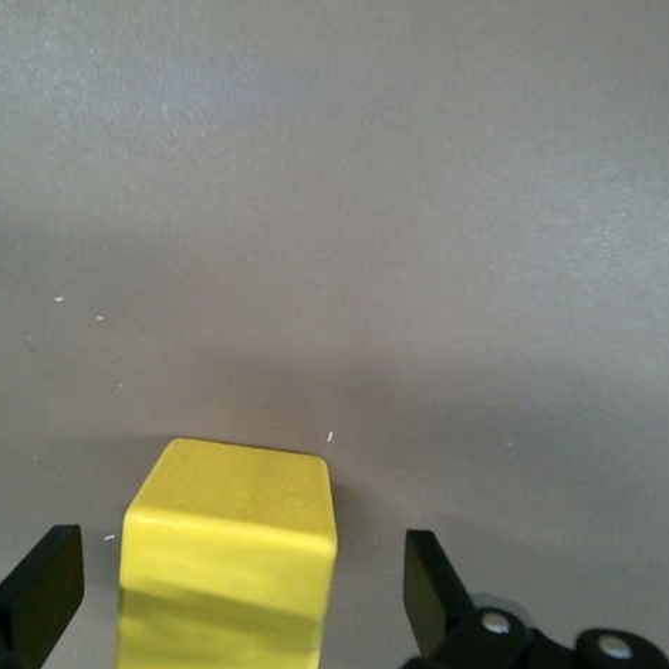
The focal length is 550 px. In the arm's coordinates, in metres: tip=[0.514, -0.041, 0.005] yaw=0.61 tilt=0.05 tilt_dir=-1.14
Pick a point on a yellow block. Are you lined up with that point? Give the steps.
Yellow block: at (229, 550)
Going straight down, the gripper lands at: (248, 543)
Gap right in the picture ≈ -0.001 m
Gap up in the picture ≈ 0.021 m
Picture right, in the arm's axes = (cos(yaw), sin(yaw)) = (cos(0.61), sin(0.61)) = (0.820, 0.573)
Picture up, in the arm's axes = (-sin(yaw), cos(yaw)) = (-0.573, 0.820)
Move = gap right × picture right + gap up × picture up = -0.001 × (0.820, 0.573) + 0.021 × (-0.573, 0.820) = (-0.013, 0.017) m
Target = tip + move = (0.514, -0.041) + (-0.013, 0.017) = (0.501, -0.024) m
Length of the move = √((-0.013)² + 0.017²) = 0.021 m
Lined up (within 0.02 m)? 0.021 ≥ 0.02, so no
